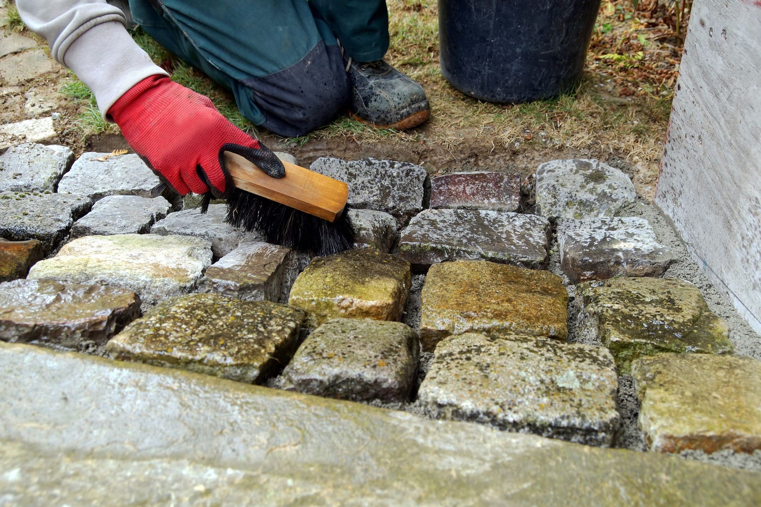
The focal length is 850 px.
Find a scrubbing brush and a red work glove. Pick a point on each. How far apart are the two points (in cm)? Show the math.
Scrubbing brush: pixel (291, 207), depth ≈ 88.8 cm
Red work glove: pixel (186, 136), depth ≈ 84.8 cm
Gap in the image plane ≈ 12.2 cm
Depth gap = 88.8 - 84.8 = 4.0 cm
Distance = sqrt(gap in the image plane^2 + depth gap^2) = sqrt(12.2^2 + 4.0^2) = 12.8 cm
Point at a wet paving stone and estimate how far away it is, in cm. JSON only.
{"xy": [524, 386], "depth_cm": 68.9}
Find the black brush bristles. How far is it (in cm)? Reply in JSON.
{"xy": [289, 225], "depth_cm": 89.9}
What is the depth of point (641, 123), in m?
1.129
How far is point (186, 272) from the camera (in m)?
0.855
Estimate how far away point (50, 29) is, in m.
0.883
